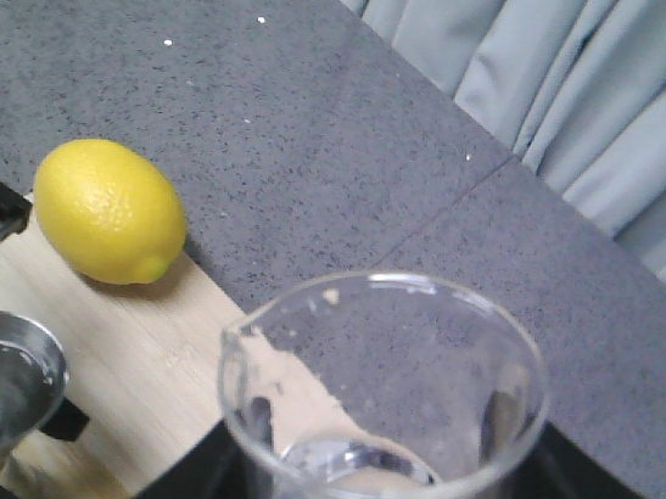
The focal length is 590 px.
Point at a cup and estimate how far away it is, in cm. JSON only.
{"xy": [384, 393], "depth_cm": 12.3}
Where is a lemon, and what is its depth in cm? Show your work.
Position in the image: (110, 213)
Endpoints: (50, 153), (166, 269)
Apparent size = √((166 - 50)² + (269 - 153)²) = 164 px
True size ≈ 7.9 cm
Depth = focal length · true size / apparent size = 590 · 7.9 / 164 = 28.4 cm
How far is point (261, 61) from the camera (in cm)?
49.7
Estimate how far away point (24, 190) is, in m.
0.361
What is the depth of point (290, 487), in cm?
8.6
